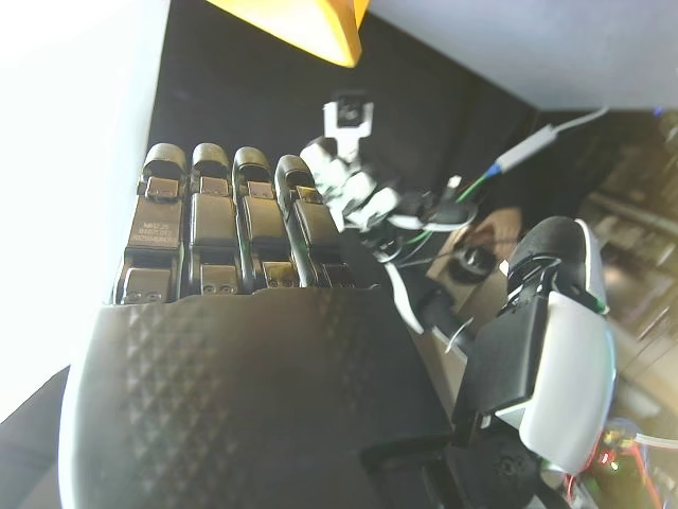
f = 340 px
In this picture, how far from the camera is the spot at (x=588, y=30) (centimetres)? 31.2
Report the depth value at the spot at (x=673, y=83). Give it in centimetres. 32.1
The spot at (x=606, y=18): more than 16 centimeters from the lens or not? yes
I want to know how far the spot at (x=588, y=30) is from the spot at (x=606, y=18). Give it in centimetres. 3.8
